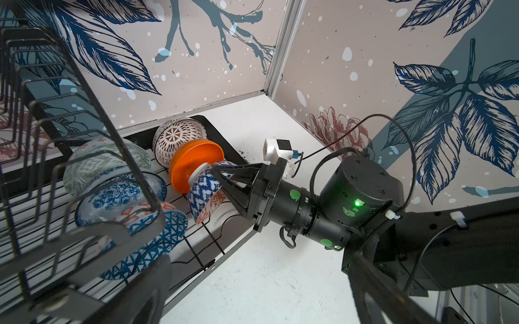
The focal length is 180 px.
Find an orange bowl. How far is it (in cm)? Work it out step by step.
Pixel: (197, 152)
Opposite edges: (171, 181), (213, 142)
Size in the image = sqrt((213 - 171)^2 + (181 - 142)^2) = 57 px
Real size: about 10.1 cm
Distance = focal length * real size / size in the image = 180 * 10.1 / 57 = 31.9 cm
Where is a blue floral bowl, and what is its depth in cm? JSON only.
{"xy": [161, 245], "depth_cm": 26.7}
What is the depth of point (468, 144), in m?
0.422
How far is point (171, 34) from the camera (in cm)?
42.8
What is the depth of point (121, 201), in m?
0.319
